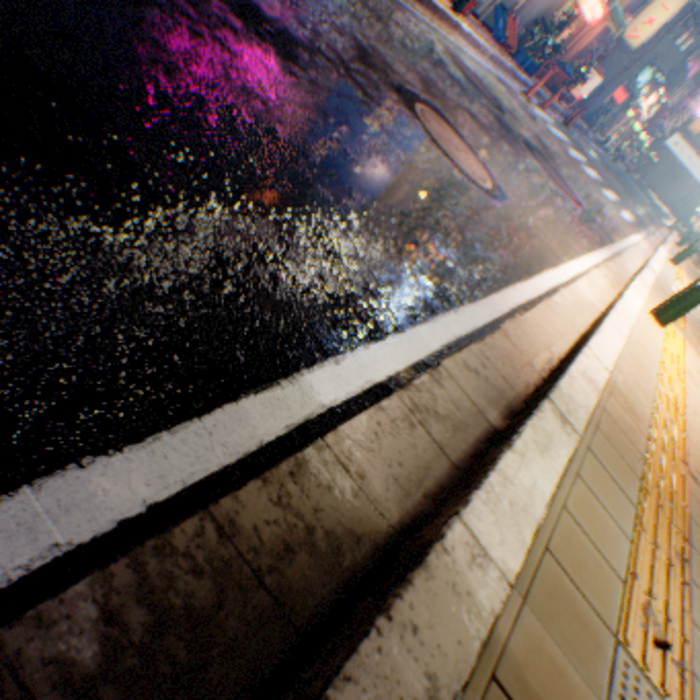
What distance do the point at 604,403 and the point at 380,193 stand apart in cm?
167

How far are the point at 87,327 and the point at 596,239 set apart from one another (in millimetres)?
10152

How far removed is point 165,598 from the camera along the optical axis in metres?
1.15

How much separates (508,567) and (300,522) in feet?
1.94

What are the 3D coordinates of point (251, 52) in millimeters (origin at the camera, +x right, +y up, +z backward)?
(-564, 1608, -3766)

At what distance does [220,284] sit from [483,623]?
1.21 meters

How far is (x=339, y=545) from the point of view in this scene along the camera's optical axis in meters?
1.62

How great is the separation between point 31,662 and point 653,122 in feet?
219

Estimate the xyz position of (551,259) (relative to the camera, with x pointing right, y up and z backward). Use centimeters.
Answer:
(185, 80, -660)

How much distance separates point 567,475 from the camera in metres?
2.54

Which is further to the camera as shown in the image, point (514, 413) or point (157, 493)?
point (514, 413)

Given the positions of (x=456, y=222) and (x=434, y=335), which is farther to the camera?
(x=456, y=222)

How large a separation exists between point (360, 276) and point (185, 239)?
1.01 m

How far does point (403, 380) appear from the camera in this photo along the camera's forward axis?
2.54 metres

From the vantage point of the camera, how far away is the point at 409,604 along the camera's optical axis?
53.0 inches

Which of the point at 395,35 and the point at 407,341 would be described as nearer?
the point at 407,341

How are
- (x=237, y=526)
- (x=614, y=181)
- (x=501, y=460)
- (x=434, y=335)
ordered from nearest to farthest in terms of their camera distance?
(x=237, y=526) → (x=501, y=460) → (x=434, y=335) → (x=614, y=181)

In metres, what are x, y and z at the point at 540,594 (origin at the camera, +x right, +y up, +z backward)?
(0.51, -0.67, -1.80)

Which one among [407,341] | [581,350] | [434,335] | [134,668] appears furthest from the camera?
[581,350]

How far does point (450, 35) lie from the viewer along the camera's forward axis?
1425 centimetres

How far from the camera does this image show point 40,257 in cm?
151

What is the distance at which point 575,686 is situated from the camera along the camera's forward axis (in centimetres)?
163

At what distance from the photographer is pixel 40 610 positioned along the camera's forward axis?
970 millimetres
